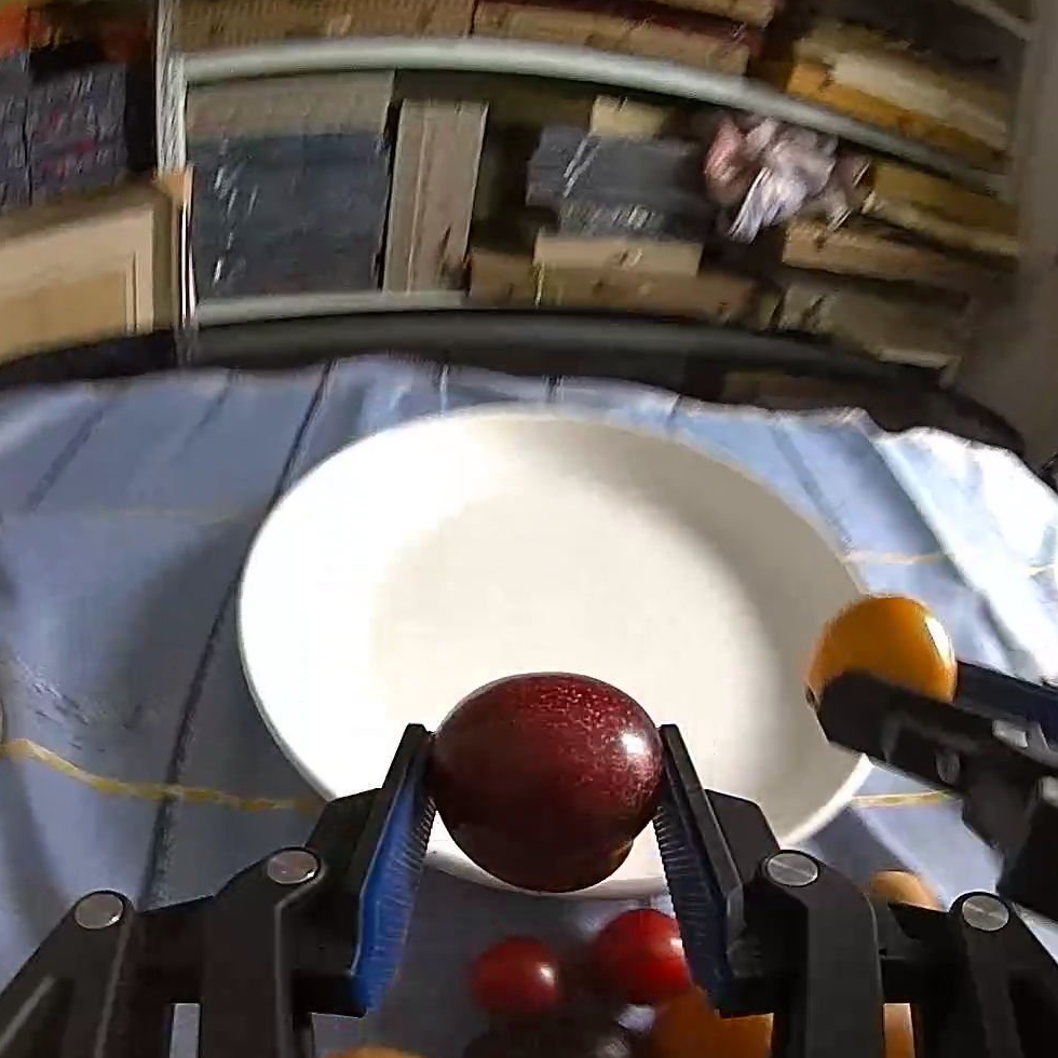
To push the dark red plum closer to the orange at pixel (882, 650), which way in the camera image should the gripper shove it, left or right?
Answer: Right
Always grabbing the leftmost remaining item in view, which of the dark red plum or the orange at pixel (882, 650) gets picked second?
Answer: The orange
